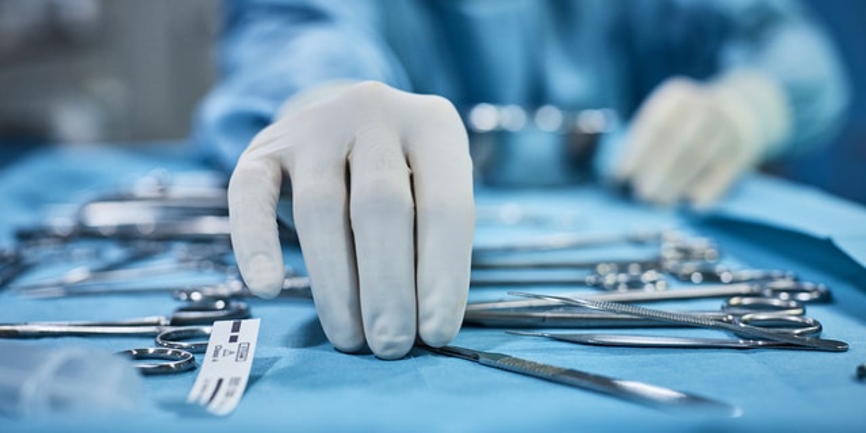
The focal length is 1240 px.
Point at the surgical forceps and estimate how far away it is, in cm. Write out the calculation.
Location: (681, 294)
Endpoints: (467, 307), (827, 288)
Size in the image = √((827 − 467)² + (307 − 288)²) = 361 px
Actual size ≈ 17.8 cm
Depth = focal length × actual size / size in the image = 1240 × 17.8 / 361 = 61.1 cm
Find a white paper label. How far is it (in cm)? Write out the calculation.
Location: (225, 366)
Endpoints: (209, 410), (245, 320)
Size in the image = √((245 − 209)² + (410 − 320)²) = 97 px
Actual size ≈ 3.9 cm
Depth = focal length × actual size / size in the image = 1240 × 3.9 / 97 = 49.9 cm
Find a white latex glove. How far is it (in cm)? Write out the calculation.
Location: (364, 213)
Endpoints: (313, 91), (432, 345)
Size in the image = √((432 − 313)² + (345 − 91)²) = 280 px
Actual size ≈ 11.8 cm
Depth = focal length × actual size / size in the image = 1240 × 11.8 / 280 = 52.3 cm
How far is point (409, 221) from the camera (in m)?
0.516
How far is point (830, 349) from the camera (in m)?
0.518
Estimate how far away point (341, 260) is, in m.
0.520
